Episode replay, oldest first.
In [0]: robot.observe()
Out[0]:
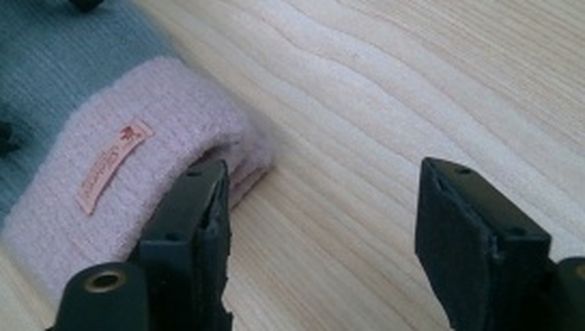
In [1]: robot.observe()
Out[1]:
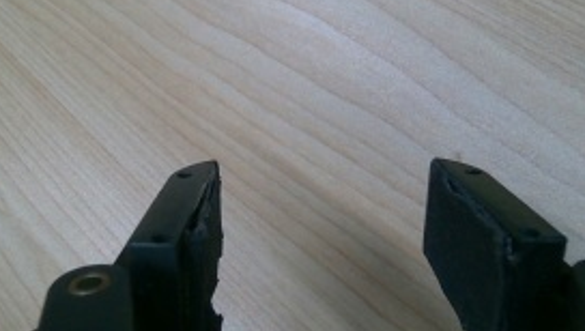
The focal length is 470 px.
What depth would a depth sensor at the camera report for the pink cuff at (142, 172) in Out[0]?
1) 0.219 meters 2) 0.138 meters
2)
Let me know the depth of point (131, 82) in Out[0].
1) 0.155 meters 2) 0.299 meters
1)
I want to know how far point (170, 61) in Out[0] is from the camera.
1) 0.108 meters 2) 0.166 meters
2)
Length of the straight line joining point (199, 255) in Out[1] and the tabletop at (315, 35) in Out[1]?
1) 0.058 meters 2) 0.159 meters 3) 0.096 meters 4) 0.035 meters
3)
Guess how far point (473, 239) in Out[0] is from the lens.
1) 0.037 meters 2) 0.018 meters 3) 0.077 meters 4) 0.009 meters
3)
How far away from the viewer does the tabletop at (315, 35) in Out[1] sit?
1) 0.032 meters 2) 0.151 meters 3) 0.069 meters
2)
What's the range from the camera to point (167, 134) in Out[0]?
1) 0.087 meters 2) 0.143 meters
2)
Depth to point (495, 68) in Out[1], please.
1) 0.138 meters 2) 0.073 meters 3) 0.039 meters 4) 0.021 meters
1)
